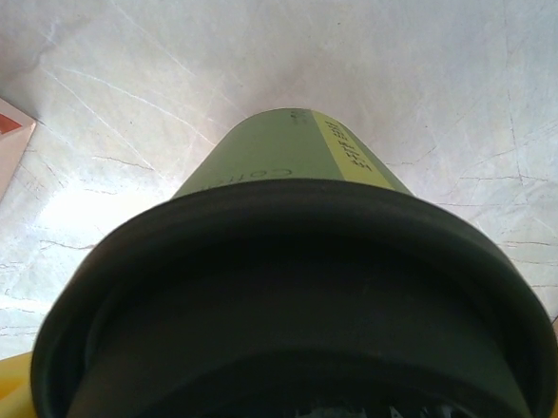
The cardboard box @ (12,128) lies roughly 13.2 cm from the fingertips.
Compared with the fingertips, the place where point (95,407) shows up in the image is lower.
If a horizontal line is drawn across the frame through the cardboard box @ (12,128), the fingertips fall below it.
